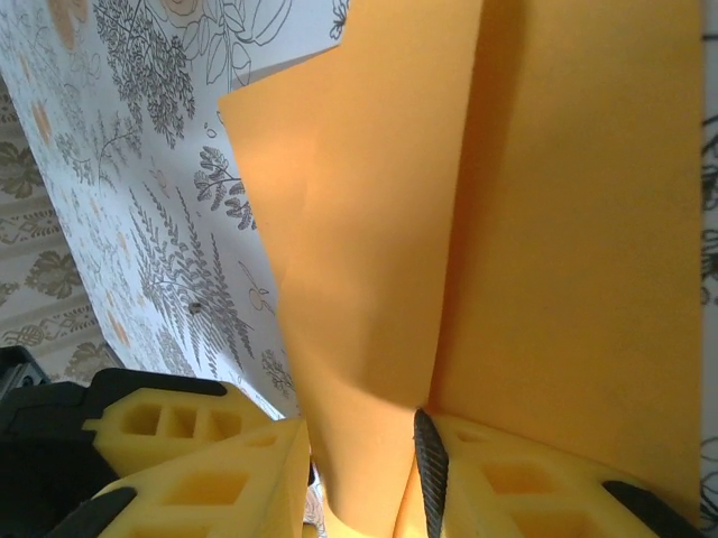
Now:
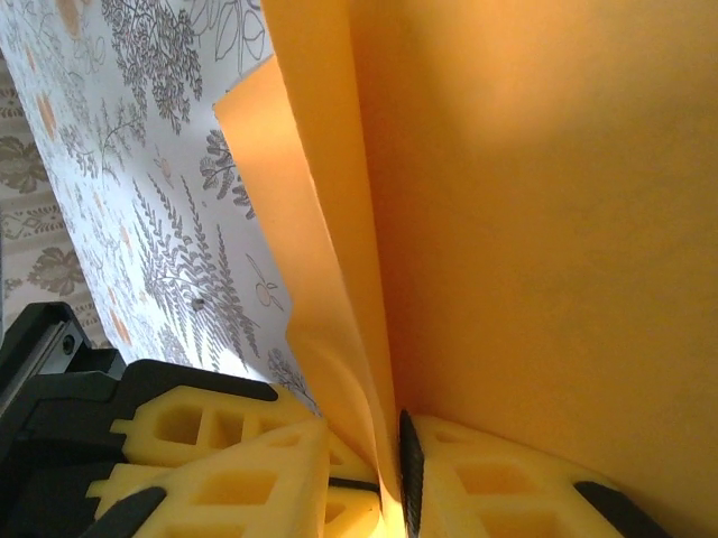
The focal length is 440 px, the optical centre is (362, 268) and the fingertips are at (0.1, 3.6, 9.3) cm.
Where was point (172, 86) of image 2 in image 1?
[166, 104]
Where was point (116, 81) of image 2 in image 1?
[111, 95]
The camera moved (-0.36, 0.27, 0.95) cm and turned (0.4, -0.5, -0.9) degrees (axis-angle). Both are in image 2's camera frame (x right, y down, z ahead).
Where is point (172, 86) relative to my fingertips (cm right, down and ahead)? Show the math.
In image 1: (166, 104)
Lens distortion: small
Corrected for the turn = (166, 104) rotated by (-0.4, 0.5, 0.9) degrees = (174, 105)
Disparity in y = 105 - 86 = 19 px
Pixels from centre = 105 - 268 = -163 px
Depth = (focal length * move down - pixels from centre * move ahead) / disparity = (440 * 0.27 - (-163) * 0.95) / 19 = (118.8 - (-154.85)) / 19 = 273.65 / 19 = 14.4 cm
Right of the camera = (x - centre x) * depth / focal length = (172 - 362) * 14.4 / 440 = -6.2 cm
Down from the camera = (y - centre y) * depth / focal length = (86 - 268) * 14.4 / 440 = -6.0 cm
Offset = (right, down, depth) - fingertips = (-6.2, -6.0, 14.4) - (0.1, 3.6, 9.3) = (-6.3, -9.6, 5.1) cm
Would closing now pinch that exact spot? no
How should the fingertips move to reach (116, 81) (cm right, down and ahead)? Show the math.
In image 1: (111, 95)
Lens distortion: small
Corrected for the turn = (111, 95) rotated by (-0.4, 0.5, 0.9) degrees = (119, 96)
Disparity in y = 96 - 81 = 15 px
Pixels from centre = 96 - 268 = -172 px
Depth = (focal length * move down - pixels from centre * move ahead) / disparity = (440 * 0.27 - (-172) * 0.95) / 15 = (118.8 - (-163.4)) / 15 = 282.2 / 15 = 18.8 cm
Right of the camera ≈ -10.7 cm
Down from the camera ≈ -8.1 cm
Offset = (right, down, depth) - fingertips = (-10.7, -8.1, 18.8) - (0.1, 3.6, 9.3) = (-10.8, -11.7, 9.5) cm
Would closing now pinch that exact spot? no
